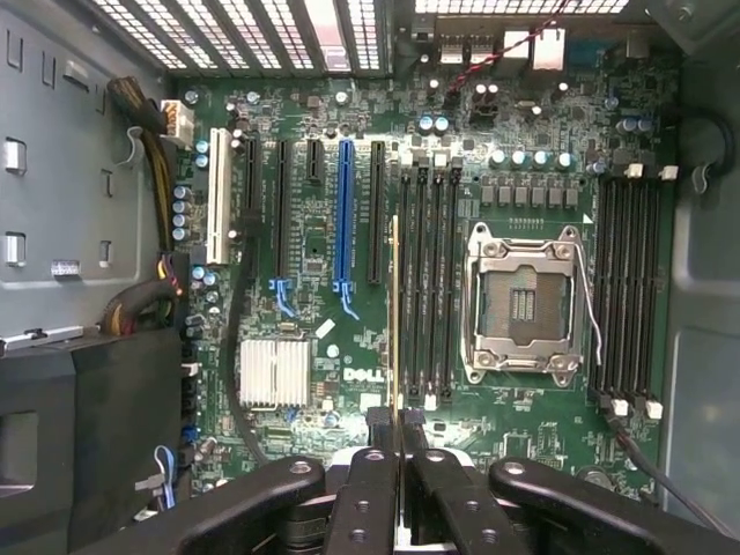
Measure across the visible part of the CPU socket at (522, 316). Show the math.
Actual size ≈ 8.3 cm
Opposite edges: (520, 371), (525, 239)
Size in pixels = √((525 - 520)² + (371 - 239)²) = 132 px
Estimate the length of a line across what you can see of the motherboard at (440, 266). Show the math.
Actual size ≈ 30.5 cm
Opposite edges: (192, 262), (668, 271)
Size in pixels = √((668 - 192)² + (271 - 262)²) = 476 px
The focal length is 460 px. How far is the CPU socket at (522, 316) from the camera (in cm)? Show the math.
Distance from the camera = focal length · actual size / size in pixels = 460 · 8.3 / 132 = 28.9 cm
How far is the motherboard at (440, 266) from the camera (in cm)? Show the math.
Distance from the camera = focal length · actual size / size in pixels = 460 · 30.5 / 476 = 29.5 cm
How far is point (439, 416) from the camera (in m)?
0.30
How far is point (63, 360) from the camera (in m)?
0.19
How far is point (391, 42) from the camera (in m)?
0.25
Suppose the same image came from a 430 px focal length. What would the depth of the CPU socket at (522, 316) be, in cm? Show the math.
Distance from the camera = focal length · actual size / size in pixels = 430 · 8.3 / 132 = 27.0 cm
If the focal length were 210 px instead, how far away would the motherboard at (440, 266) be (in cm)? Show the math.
Distance from the camera = focal length · actual size / size in pixels = 210 · 30.5 / 476 = 13.5 cm
